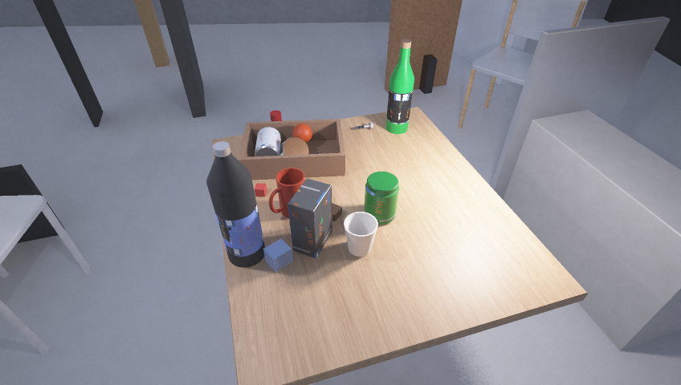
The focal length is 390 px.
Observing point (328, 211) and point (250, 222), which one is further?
point (328, 211)

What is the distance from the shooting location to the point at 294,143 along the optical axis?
1.172 m

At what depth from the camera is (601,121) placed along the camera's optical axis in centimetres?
173.0

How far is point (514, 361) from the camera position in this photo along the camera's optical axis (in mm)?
1502

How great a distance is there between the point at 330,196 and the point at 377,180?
135mm

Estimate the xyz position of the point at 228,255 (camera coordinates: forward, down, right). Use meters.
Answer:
(0.909, 0.146, -0.259)

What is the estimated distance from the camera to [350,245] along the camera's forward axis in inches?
36.05

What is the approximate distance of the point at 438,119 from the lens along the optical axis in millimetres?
2826

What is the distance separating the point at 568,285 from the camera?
2.870ft

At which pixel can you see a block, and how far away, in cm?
(278, 255), 88.0 cm

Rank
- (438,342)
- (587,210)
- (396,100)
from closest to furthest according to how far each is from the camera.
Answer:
(438,342) → (396,100) → (587,210)

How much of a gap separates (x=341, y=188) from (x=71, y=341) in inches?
51.46

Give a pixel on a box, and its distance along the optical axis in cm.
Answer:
(311, 217), 84.2 cm

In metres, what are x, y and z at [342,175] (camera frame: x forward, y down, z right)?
(1.162, -0.051, 0.006)

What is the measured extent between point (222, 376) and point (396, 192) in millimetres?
1025

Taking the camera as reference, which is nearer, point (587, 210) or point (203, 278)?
point (587, 210)

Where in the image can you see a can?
(268, 142)

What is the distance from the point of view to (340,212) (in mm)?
1030

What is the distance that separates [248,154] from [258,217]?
386 mm

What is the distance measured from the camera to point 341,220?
1.025 metres
